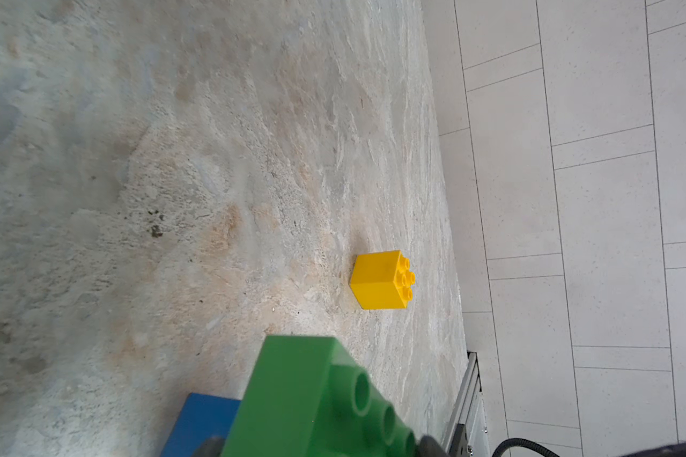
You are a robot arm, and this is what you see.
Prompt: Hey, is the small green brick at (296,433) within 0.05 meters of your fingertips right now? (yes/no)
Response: Yes.

